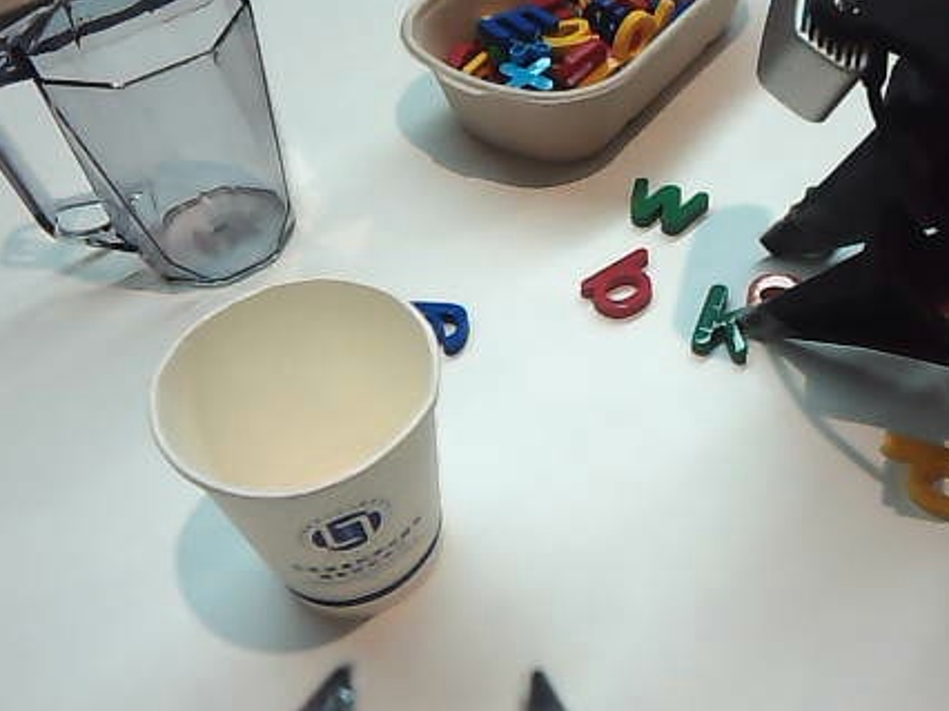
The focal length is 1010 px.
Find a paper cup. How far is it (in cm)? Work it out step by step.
Position in the image: (306, 440)
Opposite edges: (221, 311), (440, 542)
Size in pixels = sqrt((440 - 221)**2 + (542 - 311)**2) = 318 px
True size ~ 9.6 cm
Depth = focal length * true size / size in pixels = 1010 * 9.6 / 318 = 30.5 cm
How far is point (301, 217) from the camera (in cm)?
43.6
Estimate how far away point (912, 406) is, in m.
0.344
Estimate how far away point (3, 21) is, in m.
0.572
